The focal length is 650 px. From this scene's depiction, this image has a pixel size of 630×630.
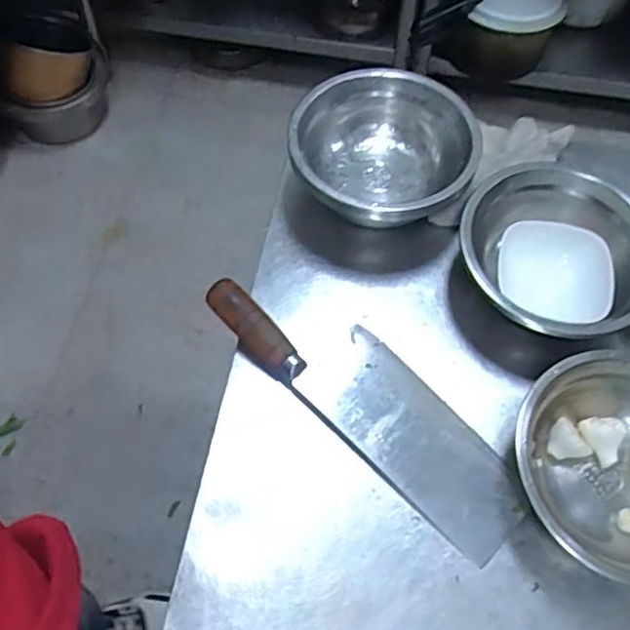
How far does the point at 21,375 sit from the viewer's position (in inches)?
55.58

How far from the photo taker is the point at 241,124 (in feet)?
5.647

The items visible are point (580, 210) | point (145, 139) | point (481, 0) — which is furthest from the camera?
point (145, 139)

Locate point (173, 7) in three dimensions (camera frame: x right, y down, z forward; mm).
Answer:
(-407, -883, 1871)

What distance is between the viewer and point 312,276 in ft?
2.001

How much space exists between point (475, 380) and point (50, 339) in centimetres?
116.1

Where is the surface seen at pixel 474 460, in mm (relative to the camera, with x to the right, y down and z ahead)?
(129, 118, 528)

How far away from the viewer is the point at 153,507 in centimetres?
130.6

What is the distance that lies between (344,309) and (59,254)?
122.4 centimetres

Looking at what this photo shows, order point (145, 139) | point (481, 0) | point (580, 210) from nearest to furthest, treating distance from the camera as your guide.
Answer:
point (580, 210)
point (481, 0)
point (145, 139)

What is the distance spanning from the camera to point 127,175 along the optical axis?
1.736 metres

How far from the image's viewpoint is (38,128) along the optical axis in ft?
5.554

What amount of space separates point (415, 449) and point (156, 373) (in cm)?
98.9

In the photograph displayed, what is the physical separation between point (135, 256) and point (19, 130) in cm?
45.7

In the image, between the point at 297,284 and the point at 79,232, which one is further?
the point at 79,232

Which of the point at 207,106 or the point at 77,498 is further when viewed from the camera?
the point at 207,106

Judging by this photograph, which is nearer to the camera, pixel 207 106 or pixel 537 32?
pixel 537 32

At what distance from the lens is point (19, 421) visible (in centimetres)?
134.6

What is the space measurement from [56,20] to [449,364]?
150.9cm

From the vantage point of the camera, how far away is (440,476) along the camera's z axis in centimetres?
52.0

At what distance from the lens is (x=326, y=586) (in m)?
0.486

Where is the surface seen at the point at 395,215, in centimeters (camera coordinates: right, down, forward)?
(7.2, -8.9, 58.4)

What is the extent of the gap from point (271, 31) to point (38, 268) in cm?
87.5
